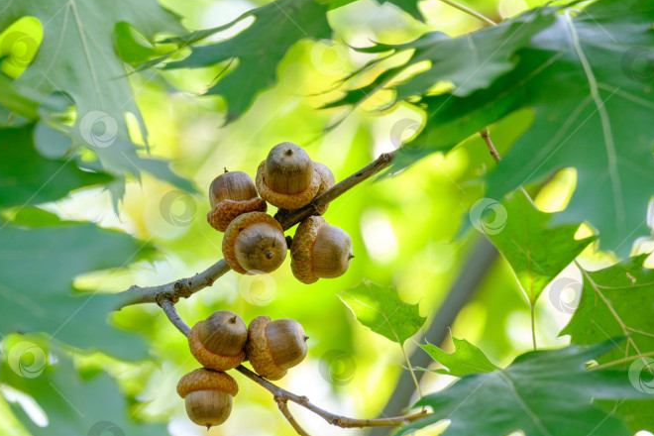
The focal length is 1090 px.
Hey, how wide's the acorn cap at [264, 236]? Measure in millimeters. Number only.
19
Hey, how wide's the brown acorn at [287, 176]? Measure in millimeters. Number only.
19
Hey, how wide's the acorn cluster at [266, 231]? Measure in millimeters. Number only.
43
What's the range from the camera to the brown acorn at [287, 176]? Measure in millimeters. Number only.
329
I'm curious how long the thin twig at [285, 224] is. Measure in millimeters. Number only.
96
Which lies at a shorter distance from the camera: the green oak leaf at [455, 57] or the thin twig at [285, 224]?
green oak leaf
